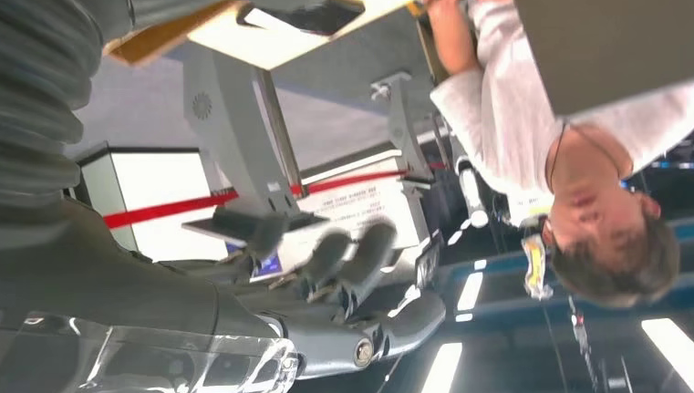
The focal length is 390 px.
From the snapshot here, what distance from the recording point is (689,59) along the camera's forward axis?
0.725ft

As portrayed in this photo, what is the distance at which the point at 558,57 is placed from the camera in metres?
0.25

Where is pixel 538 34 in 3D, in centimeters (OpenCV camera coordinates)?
(12.5, -10.6, 26.0)

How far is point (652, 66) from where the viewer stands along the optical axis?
227 mm

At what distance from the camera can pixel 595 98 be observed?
0.774 feet

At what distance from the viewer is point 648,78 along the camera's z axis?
0.744 ft

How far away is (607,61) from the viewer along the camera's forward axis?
238mm

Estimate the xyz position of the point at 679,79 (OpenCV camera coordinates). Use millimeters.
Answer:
(185, -65, 220)

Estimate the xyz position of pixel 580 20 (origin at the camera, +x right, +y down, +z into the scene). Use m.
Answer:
(0.147, -0.111, 0.250)

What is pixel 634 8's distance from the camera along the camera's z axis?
0.24m

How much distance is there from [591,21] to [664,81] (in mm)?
57

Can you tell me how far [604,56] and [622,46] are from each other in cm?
1.1

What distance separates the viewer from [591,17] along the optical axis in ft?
0.81

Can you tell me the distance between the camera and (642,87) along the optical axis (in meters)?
0.23
